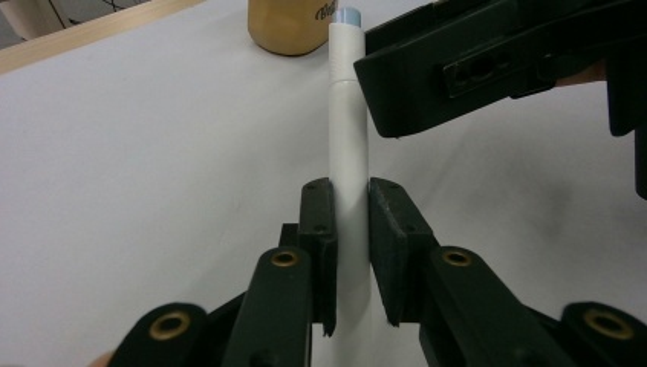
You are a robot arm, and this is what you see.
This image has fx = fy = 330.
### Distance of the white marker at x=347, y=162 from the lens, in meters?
I'd estimate 0.09 m.

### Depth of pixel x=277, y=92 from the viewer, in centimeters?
It's 26 cm away.

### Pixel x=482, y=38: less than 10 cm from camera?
yes

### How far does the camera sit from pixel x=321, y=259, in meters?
Estimated at 0.07 m.

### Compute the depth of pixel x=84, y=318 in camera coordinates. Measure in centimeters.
I'd say 14 cm.

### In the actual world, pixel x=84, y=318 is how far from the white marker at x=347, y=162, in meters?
Somewhere around 0.14 m.

